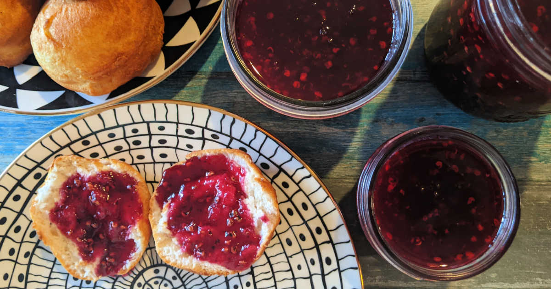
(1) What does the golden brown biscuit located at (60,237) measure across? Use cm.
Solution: 6.4 cm.
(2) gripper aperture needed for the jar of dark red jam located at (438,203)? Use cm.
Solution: 8.4 cm.
